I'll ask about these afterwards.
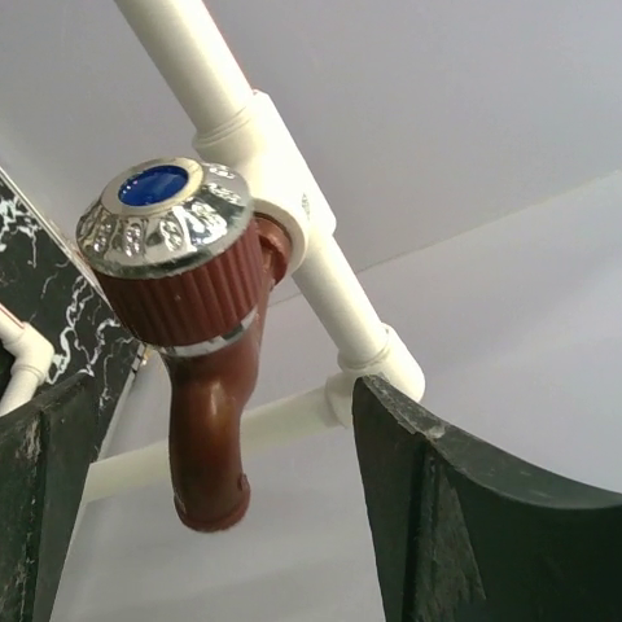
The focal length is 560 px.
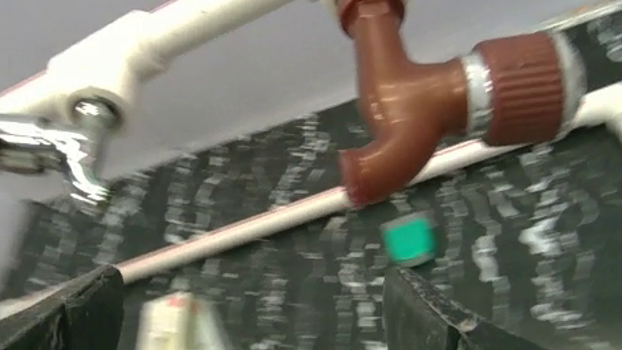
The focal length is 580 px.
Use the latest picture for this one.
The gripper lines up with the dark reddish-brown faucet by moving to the right.
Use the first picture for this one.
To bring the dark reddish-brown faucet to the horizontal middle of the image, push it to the right.
